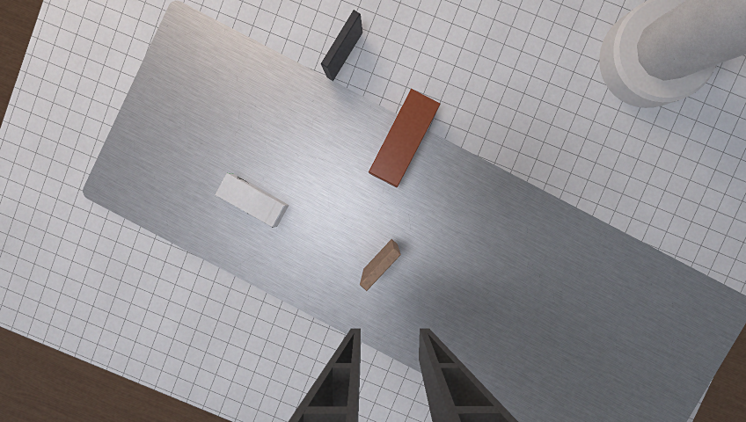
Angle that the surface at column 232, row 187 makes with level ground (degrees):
0 degrees
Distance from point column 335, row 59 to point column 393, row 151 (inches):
3.7 inches
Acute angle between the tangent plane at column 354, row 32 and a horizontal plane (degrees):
89 degrees
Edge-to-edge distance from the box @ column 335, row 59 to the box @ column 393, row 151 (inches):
2.7 inches
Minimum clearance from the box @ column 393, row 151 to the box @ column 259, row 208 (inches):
3.2 inches
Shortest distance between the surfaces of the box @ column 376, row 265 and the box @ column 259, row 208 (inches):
3.6 inches
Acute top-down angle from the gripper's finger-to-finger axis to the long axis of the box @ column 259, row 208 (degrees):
29 degrees
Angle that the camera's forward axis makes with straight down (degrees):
3 degrees
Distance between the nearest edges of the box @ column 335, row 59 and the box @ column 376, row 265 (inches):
6.2 inches
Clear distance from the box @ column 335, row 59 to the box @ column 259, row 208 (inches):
4.8 inches
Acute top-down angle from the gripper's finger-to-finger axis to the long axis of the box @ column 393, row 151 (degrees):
63 degrees
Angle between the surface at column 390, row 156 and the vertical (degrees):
90 degrees
